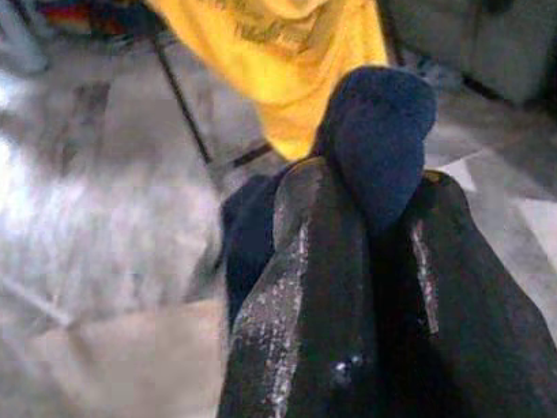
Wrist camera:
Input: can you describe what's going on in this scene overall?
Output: two dark gripper fingers reach up from the bottom of the view with a bundle of dark blue fabric at their tips. a yellow cloth with some printing on it hangs just beyond them, near some thin dark bars. the floor underneath is grey and patchy, and the whole picture is a bit blurry.
Input: Determine whether the grey marbled floor @ (56, 286) or the point @ (373, 134) is closer to the camera.
Output: point @ (373, 134)
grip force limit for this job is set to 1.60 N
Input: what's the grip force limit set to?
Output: 1.60 N
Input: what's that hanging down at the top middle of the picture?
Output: a yellow cloth with printing on it
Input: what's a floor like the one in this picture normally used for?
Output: it's for walking on and for standing furniture on.
